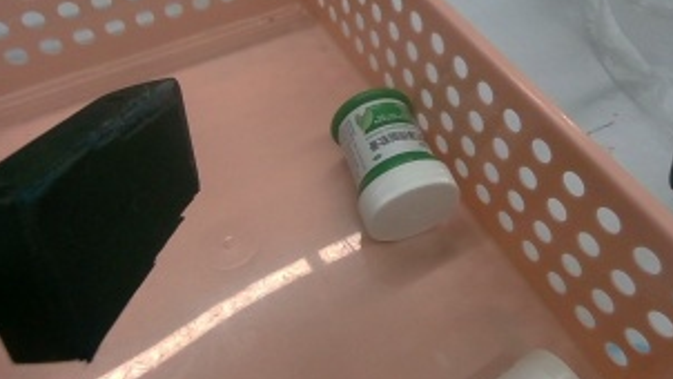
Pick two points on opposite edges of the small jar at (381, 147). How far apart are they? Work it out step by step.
Physical size ≈ 6.5 cm
Opposite edges: (355, 95), (423, 231)
Size in the image = √((423 − 355)² + (231 − 95)²) = 152 px
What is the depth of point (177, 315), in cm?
18.5
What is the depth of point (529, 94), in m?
0.16
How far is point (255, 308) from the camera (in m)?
0.19
